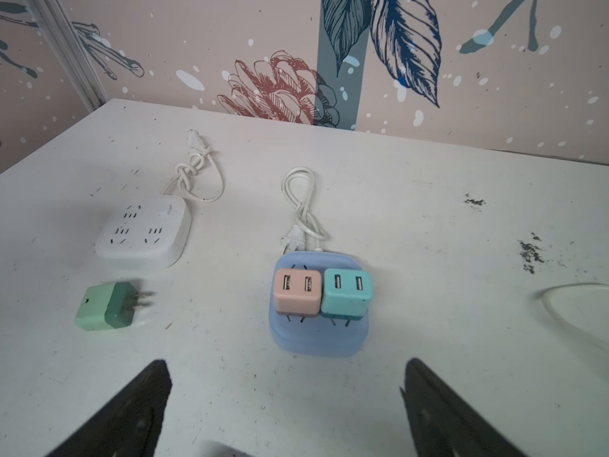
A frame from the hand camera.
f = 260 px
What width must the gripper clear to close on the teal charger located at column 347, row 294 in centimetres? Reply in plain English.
Measured across, the teal charger located at column 347, row 294 comes to 4 centimetres.

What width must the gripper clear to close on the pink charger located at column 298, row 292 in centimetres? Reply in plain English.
Measured across, the pink charger located at column 298, row 292 comes to 4 centimetres.

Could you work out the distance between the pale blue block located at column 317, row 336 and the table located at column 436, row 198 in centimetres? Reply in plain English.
distance from the pale blue block located at column 317, row 336 to the table is roughly 28 centimetres

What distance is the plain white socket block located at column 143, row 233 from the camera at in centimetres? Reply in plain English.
From the viewpoint of this photo, the plain white socket block located at column 143, row 233 is 32 centimetres away.

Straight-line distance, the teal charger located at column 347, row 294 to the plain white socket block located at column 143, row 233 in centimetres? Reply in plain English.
The Euclidean distance from the teal charger located at column 347, row 294 to the plain white socket block located at column 143, row 233 measures 25 centimetres.

